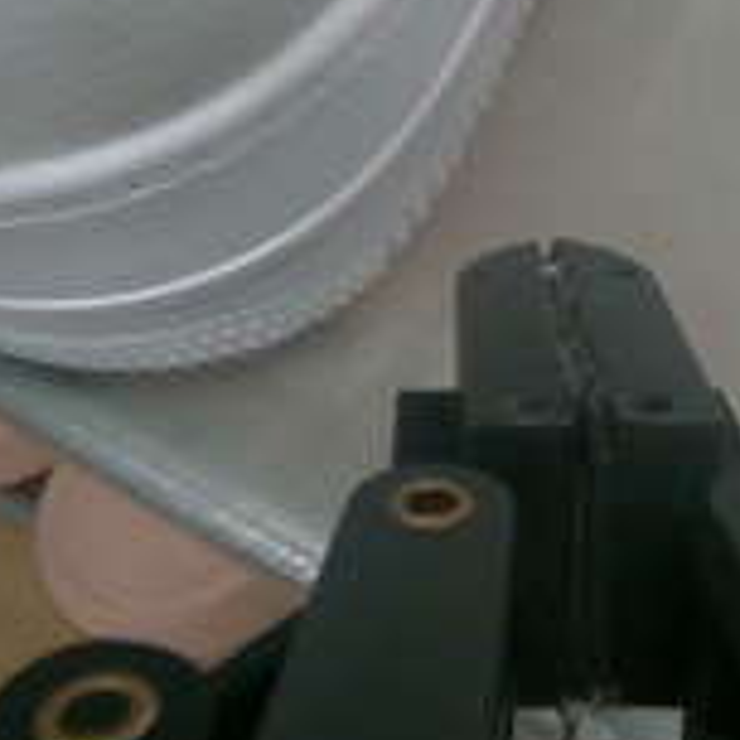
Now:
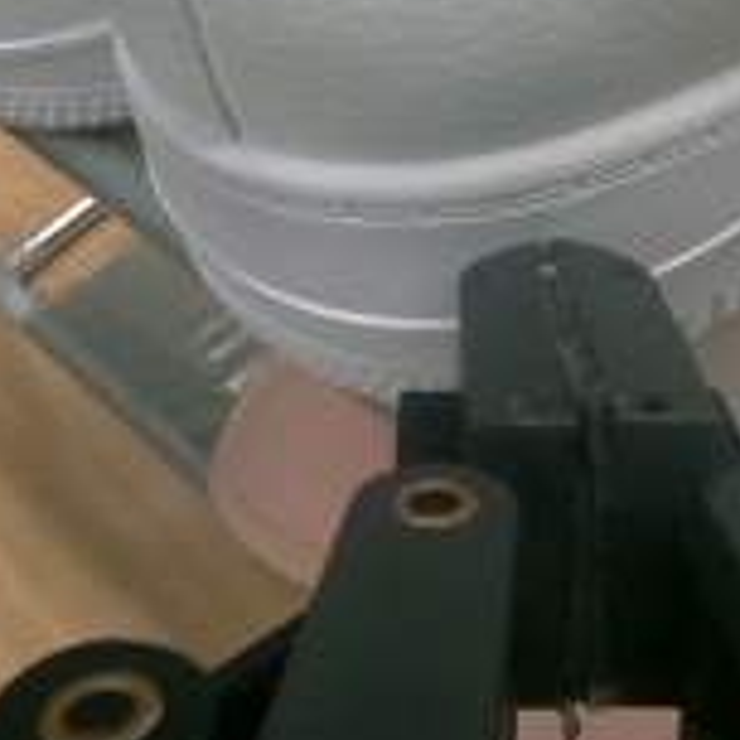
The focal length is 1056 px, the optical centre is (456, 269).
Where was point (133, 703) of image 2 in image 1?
on the gripper
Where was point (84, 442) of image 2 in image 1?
out of view
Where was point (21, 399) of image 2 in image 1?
out of view
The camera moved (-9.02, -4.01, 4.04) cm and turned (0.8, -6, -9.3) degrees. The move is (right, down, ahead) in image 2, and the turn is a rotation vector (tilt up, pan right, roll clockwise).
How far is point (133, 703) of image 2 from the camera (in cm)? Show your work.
Same point in image 1: it moves with the camera, so can't triangulate
Depth ~ 5.8 cm
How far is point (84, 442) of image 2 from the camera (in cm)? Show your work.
Same point in image 1: out of view, so can't triangulate
Depth ~ 35.7 cm
